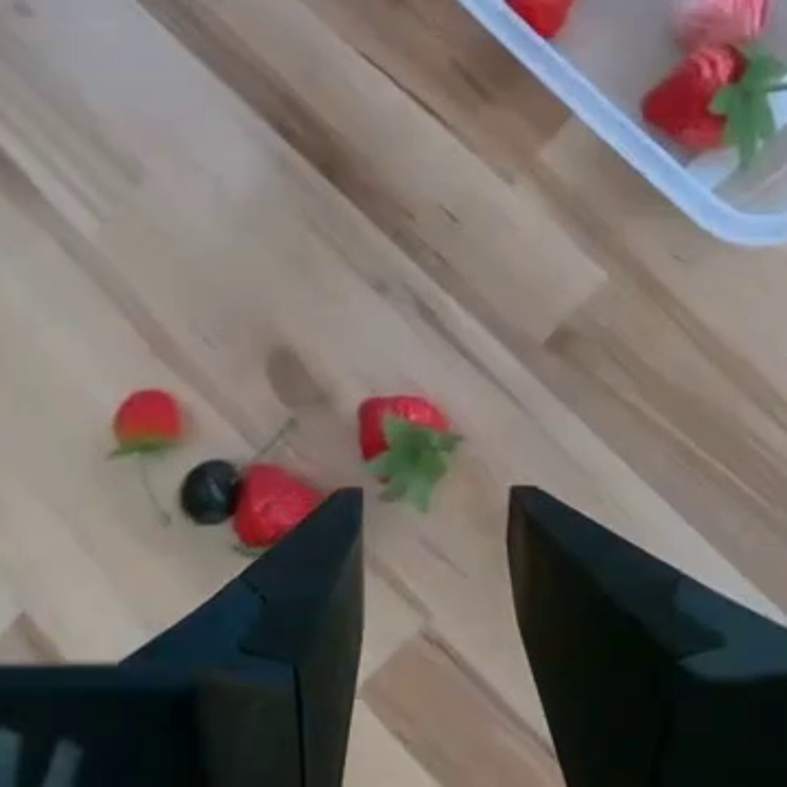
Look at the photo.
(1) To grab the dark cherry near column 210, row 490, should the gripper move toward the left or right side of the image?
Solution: Left
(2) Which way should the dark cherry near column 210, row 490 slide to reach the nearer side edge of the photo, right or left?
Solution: Left
